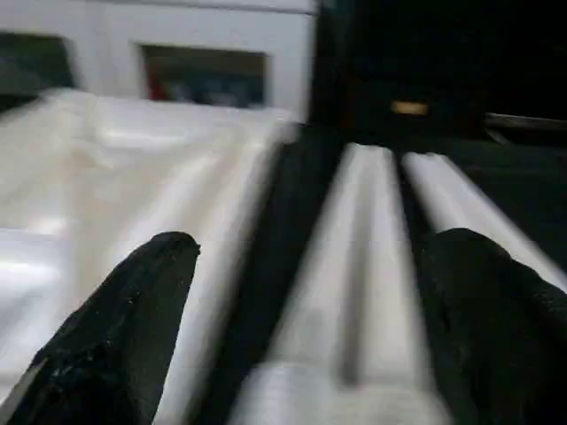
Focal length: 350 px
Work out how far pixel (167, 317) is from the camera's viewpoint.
Close to 8.1 centimeters.
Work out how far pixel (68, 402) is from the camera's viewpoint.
Close to 5.1 centimeters.
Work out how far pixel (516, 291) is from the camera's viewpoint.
Close to 6.8 centimeters.
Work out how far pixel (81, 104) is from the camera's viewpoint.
Close to 56.5 centimeters.
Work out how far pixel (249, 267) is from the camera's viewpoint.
Close to 33.1 centimeters.
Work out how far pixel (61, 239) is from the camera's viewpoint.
Close to 31.9 centimeters.
